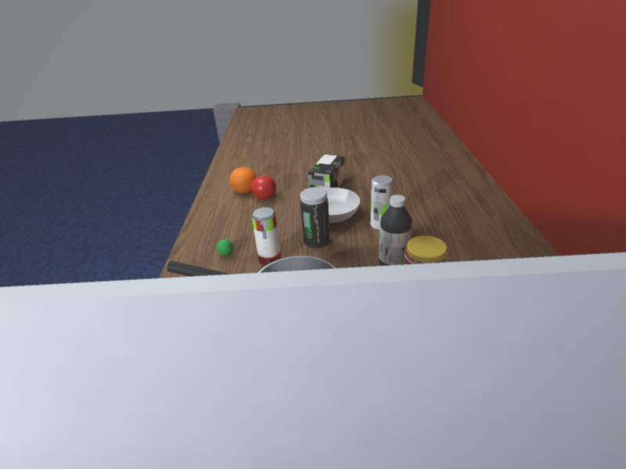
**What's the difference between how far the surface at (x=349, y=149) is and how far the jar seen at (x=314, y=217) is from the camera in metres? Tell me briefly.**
Around 0.556 m, I think.

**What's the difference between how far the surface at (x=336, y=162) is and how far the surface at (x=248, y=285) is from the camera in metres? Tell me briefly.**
Around 0.916 m, I think.

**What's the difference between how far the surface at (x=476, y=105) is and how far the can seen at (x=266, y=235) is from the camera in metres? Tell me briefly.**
Around 0.453 m, I think.

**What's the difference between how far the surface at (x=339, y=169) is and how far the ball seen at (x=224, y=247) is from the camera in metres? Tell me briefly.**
Around 0.276 m, I think.

